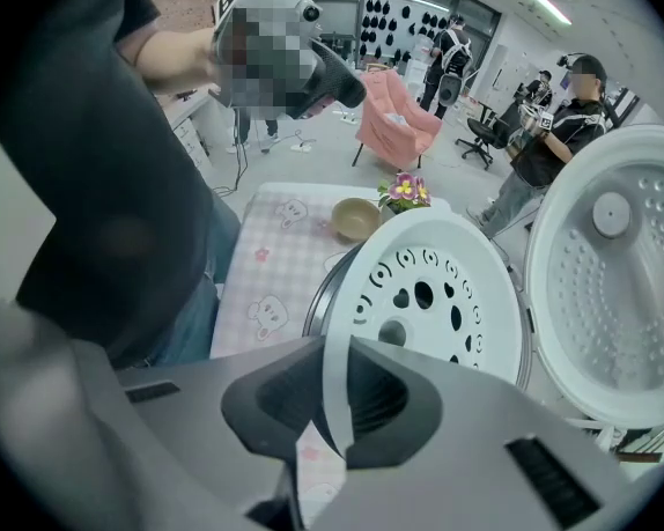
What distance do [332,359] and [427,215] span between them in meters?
0.128

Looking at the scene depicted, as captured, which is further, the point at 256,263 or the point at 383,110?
the point at 383,110

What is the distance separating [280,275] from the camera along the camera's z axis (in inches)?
15.62

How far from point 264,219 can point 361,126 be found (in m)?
1.471

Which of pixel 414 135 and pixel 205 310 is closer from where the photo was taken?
pixel 205 310

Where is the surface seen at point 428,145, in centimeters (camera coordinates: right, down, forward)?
(88.5, -109.7, 126.0)

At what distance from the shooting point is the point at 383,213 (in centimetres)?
39.2

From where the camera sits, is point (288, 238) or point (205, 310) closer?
point (205, 310)

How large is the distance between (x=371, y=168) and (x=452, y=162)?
1217 millimetres

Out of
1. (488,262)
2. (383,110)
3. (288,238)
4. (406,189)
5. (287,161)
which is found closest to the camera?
(488,262)

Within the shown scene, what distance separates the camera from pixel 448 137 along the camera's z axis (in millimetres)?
2034

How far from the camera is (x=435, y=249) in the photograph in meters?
0.149

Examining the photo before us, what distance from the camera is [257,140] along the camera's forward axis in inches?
72.78

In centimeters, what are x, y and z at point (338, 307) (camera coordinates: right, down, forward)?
(0.4, 2.5, 10.4)

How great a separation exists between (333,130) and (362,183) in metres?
1.095

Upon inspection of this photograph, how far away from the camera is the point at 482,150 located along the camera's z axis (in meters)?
1.751

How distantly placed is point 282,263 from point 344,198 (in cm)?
25.2

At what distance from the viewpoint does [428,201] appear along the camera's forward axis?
0.325m

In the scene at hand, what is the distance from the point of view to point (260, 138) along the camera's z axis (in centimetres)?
185.6

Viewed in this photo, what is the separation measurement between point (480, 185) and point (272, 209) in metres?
2.465

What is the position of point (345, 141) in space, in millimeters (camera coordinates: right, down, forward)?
(151, -1494, 1818)

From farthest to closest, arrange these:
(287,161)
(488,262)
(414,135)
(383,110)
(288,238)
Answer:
(287,161) → (383,110) → (414,135) → (288,238) → (488,262)

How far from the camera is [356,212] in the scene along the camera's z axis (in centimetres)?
43.2
